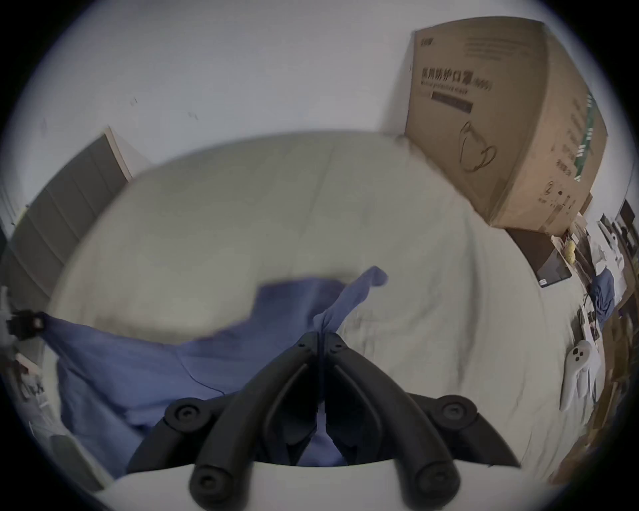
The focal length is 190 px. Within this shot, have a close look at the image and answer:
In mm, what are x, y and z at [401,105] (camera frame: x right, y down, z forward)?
(344, -631, 579)

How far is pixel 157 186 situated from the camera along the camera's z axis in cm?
48.7

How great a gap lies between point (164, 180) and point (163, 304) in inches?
22.79

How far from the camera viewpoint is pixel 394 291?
0.22m

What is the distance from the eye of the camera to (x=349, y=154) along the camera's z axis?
0.48m

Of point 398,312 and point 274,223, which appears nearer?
point 398,312

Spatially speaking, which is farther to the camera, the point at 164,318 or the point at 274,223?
the point at 274,223

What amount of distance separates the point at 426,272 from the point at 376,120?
2.400 feet

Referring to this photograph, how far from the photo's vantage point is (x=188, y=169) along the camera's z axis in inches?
21.08

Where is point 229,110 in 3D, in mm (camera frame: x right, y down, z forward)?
(-375, -607, 578)

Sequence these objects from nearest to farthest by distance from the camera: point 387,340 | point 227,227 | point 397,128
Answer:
point 387,340 → point 227,227 → point 397,128

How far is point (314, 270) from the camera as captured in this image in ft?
0.80

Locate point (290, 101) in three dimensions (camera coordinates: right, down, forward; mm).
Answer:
(-113, -611, 583)

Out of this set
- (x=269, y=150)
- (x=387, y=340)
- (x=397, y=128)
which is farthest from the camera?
(x=397, y=128)

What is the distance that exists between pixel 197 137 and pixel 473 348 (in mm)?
1109

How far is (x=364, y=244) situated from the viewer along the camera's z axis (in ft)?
0.88

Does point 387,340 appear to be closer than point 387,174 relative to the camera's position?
Yes

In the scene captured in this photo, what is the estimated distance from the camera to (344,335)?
191mm

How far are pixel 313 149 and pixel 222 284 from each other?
0.47 m

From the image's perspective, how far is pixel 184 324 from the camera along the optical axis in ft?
0.65

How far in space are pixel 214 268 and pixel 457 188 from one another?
56.7cm

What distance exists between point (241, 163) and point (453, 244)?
56.2cm

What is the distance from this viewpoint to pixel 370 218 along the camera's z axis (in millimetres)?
304
